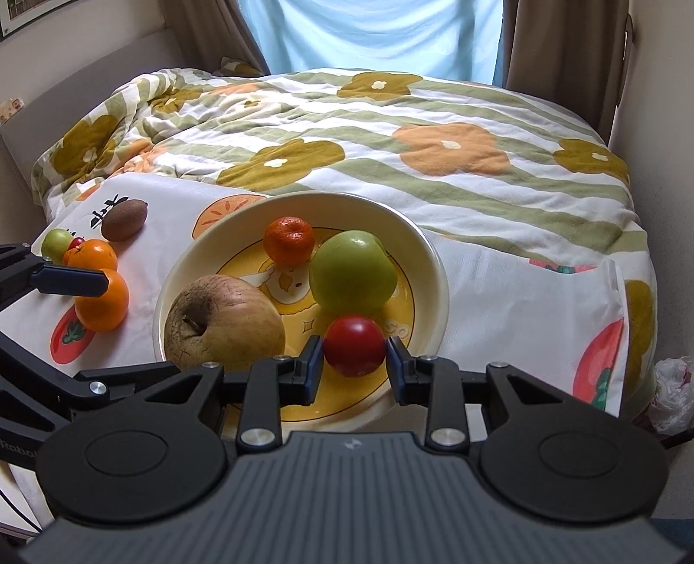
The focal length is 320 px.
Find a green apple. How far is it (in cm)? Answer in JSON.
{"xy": [352, 270], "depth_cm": 18.6}
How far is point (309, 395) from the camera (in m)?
0.099
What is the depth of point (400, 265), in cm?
23.5
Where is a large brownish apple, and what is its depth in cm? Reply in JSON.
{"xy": [223, 323], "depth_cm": 14.7}
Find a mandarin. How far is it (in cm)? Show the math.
Position in the image: (288, 241)
Endpoints: (283, 267), (294, 217)
Apparent size = √((294 − 283)² + (267 − 217)²) = 51 px
Physical size ≈ 3.9 cm
Distance from the camera = focal length × physical size ÷ apparent size = 320 × 3.9 ÷ 51 = 24.5 cm
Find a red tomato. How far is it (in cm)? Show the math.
Position in the image: (354, 344)
Endpoints: (354, 315), (354, 377)
Apparent size = 377 − 315 = 62 px
Physical size ≈ 2.8 cm
Distance from the camera = focal length × physical size ÷ apparent size = 320 × 2.8 ÷ 62 = 14.5 cm
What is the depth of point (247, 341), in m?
0.148
